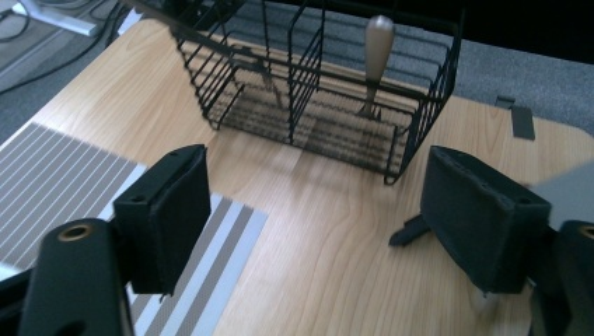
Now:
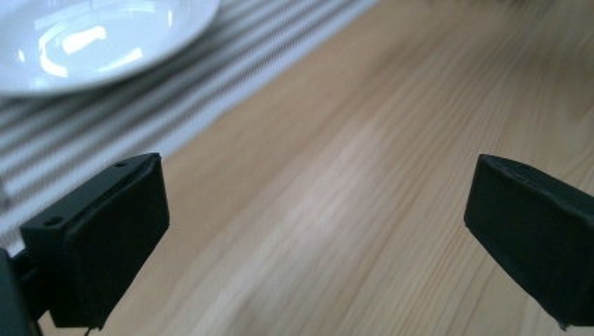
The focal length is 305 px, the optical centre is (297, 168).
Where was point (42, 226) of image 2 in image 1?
on the gripper
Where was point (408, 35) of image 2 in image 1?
[308, 256]
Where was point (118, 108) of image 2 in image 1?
out of view
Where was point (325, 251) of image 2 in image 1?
out of view
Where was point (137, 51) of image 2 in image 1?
out of view
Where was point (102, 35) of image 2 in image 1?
out of view
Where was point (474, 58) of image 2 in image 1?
[380, 277]
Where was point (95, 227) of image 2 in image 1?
on the gripper
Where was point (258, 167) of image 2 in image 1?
out of view
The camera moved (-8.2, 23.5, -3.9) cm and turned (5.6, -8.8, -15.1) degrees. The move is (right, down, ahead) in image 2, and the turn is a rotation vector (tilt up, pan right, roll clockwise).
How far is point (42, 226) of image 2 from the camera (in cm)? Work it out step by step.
Match in image 1: it moves with the camera, so can't triangulate
Depth ≈ 5.3 cm
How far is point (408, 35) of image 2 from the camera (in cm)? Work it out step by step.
Match in image 1: (308, 256)
Lens distortion: small
With the camera's turn undone = (308, 256) rotated by (-5.6, 8.8, 15.1) degrees = (328, 296)
Disparity in y = 296 − 35 = 261 px
Pixels from centre = 296 − 168 = 128 px
Depth = (focal length × move down − pixels from centre × move ahead) / disparity = (305 × 23.5 − 128 × (-3.9)) / 261 = (7167.5 − (-499.2)) / 261 = 7666.7 / 261 = 29.4 cm
